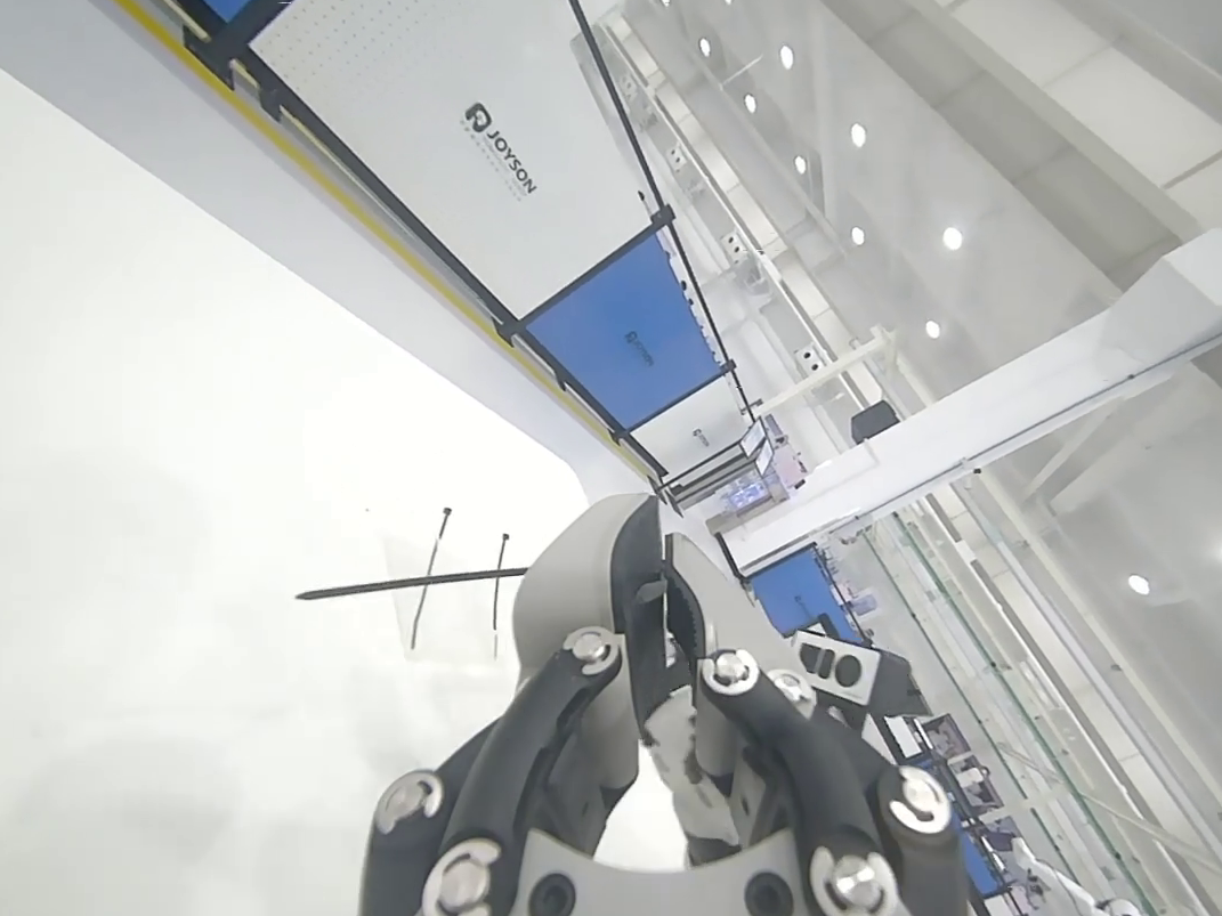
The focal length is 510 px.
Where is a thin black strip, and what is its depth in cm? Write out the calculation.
Pixel: (662, 218)
Edges: (506, 335), (672, 211)
Size in pixels = sqrt((672 - 506)**2 + (335 - 211)**2) = 207 px
Actual size ~ 93.9 cm
Depth = focal length * actual size / size in pixels = 510 * 93.9 / 207 = 231.3 cm
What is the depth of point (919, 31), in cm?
302.0
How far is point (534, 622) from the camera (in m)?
0.11
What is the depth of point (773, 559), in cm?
347.1
